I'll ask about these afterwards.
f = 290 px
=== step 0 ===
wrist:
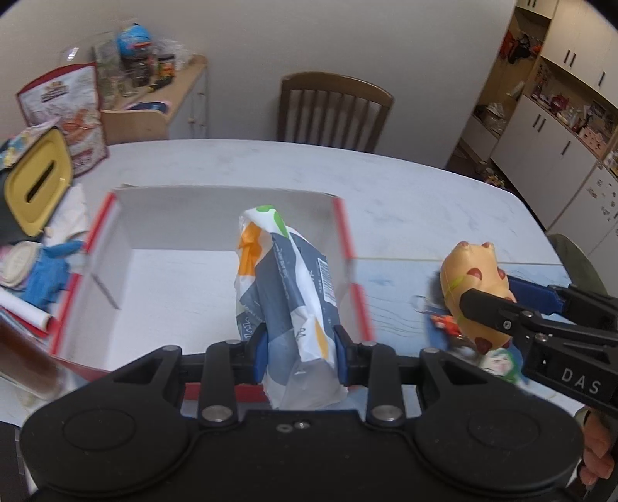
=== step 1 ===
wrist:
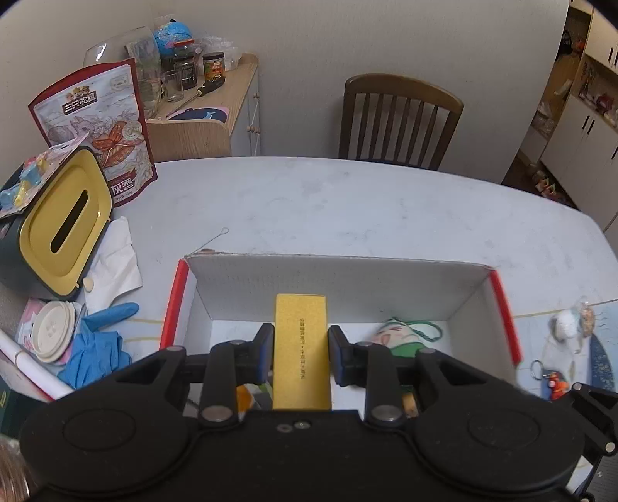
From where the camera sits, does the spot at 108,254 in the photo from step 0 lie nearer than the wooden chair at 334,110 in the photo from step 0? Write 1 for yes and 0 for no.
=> 1
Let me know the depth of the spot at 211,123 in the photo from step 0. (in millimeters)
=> 1105
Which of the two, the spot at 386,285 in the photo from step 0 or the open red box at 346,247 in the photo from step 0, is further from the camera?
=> spot at 386,285 in the photo from step 0
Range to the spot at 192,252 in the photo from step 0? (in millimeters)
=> 375
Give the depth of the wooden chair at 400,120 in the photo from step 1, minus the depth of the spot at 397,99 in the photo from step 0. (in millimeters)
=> -151
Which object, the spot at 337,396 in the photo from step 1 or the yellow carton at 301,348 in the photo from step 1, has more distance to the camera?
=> spot at 337,396 in the photo from step 1
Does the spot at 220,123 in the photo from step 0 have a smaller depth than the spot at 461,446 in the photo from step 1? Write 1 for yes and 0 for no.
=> 0
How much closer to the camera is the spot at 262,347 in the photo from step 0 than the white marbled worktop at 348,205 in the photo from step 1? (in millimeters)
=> 296
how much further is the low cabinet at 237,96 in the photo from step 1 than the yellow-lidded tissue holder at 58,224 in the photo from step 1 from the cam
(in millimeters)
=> 354
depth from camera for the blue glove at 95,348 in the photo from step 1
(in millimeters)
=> 232
